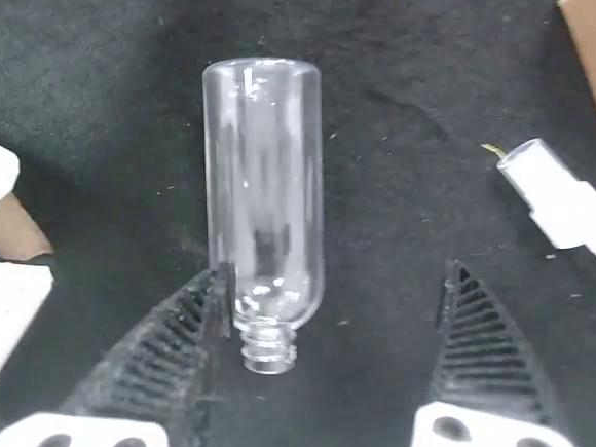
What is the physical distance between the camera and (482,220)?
19.7cm

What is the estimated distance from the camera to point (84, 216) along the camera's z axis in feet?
0.62

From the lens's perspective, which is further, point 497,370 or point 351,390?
point 351,390

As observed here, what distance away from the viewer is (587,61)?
190mm

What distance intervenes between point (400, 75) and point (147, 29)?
10.4 centimetres

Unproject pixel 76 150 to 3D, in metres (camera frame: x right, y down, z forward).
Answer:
(-0.090, -0.030, 0.187)

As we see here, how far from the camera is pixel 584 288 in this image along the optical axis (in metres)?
0.20

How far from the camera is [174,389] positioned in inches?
3.53

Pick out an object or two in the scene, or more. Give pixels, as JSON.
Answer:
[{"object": "uncapped clear bottle", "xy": [263, 200]}]

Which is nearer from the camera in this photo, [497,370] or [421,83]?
[497,370]

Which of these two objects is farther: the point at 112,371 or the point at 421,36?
the point at 421,36

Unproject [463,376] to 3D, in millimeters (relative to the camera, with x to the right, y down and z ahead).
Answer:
(31, 29, 89)

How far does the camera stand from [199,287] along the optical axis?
11.6cm

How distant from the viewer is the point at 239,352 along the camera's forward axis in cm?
19.8

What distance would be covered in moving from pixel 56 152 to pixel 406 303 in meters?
0.16

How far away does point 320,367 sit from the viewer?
0.20 meters

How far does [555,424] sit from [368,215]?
123 mm

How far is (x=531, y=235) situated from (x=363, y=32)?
0.11 meters
